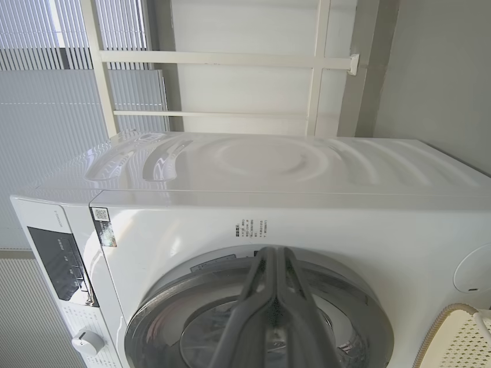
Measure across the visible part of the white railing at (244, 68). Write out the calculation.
Physical size: about 88.1 cm
Edges: (93, 68), (356, 68)
Size in pixels = 356 - 93 = 263 px
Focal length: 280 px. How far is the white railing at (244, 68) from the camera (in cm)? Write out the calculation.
Depth = focal length * physical size / size in pixels = 280 * 88.1 / 263 = 93.8 cm
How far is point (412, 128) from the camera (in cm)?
75.3
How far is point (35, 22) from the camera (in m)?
0.979
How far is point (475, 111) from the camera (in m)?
0.538
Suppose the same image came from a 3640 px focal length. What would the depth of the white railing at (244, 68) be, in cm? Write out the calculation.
Depth = focal length * physical size / size in pixels = 3640 * 88.1 / 263 = 1219.3 cm
